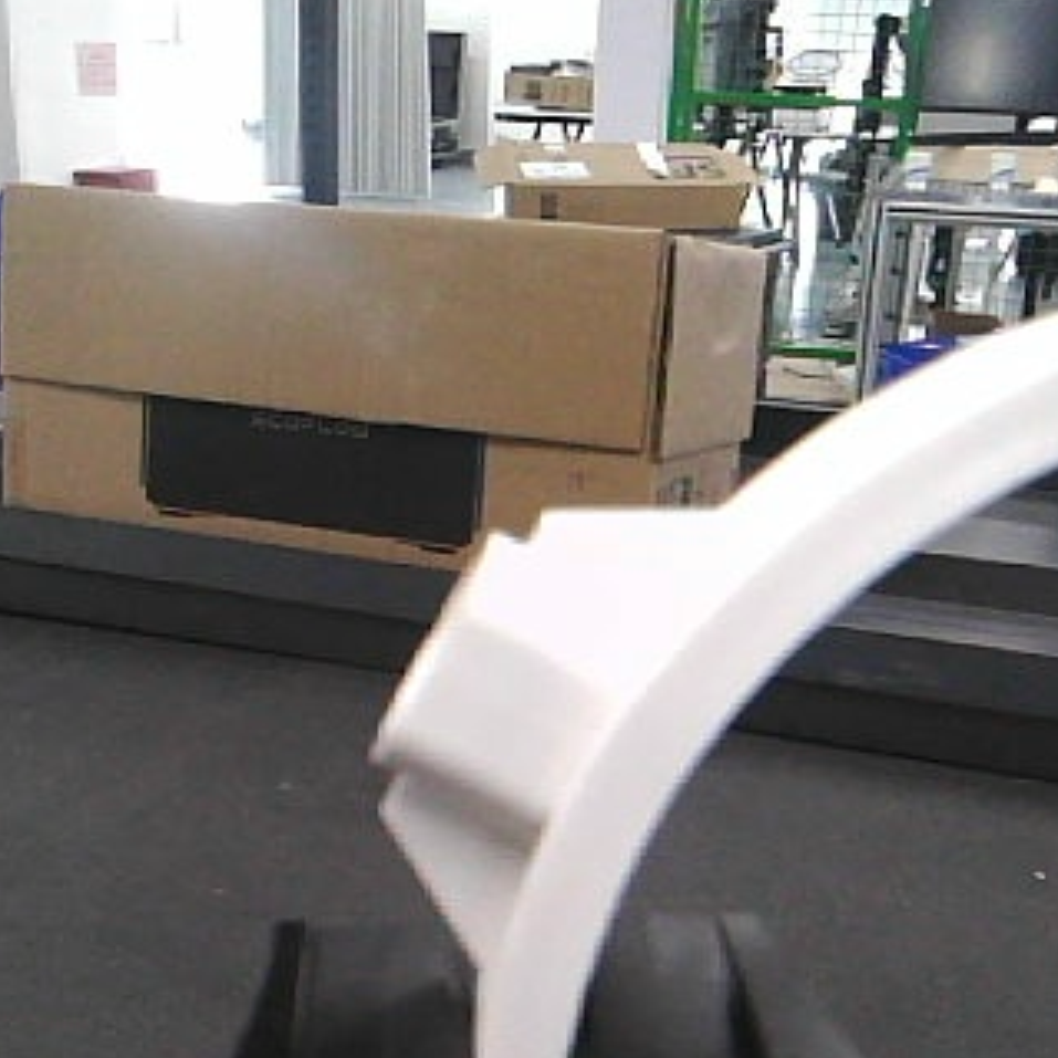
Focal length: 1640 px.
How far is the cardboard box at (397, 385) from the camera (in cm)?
108.9
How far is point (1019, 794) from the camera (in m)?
0.904
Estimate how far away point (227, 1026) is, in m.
0.689
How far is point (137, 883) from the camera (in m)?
0.799
